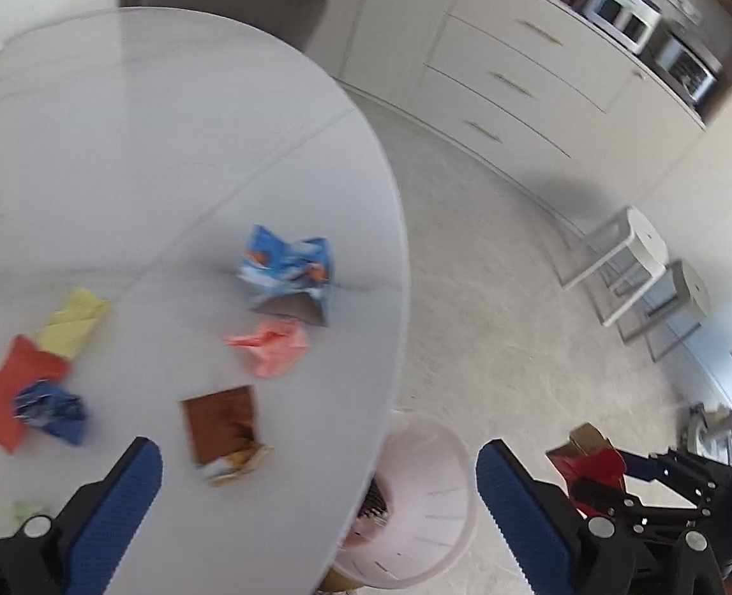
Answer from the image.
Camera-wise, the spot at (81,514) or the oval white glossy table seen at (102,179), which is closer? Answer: The spot at (81,514).
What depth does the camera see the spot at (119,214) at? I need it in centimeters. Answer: 27.7cm.
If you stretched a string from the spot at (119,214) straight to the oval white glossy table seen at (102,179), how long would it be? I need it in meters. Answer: 0.057m.
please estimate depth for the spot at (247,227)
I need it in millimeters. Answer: 307mm.
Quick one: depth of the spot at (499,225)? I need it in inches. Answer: 63.1in.
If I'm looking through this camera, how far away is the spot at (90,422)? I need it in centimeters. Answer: 19.5cm.
